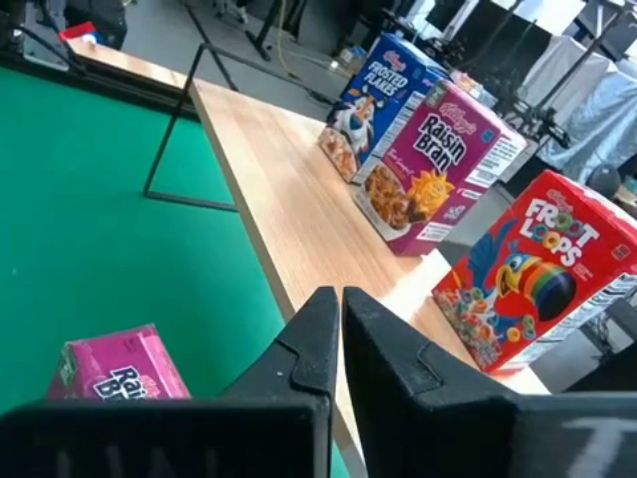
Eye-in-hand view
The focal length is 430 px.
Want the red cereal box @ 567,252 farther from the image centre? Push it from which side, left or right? Left
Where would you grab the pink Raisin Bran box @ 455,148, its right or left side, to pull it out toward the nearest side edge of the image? Right
